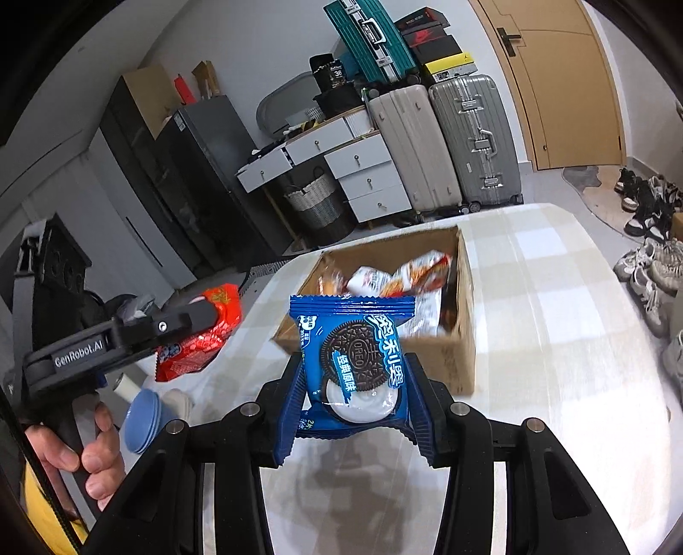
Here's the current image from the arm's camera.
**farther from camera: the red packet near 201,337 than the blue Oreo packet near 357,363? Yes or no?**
yes

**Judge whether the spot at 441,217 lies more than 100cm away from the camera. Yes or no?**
yes

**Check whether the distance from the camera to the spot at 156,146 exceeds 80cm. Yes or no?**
yes

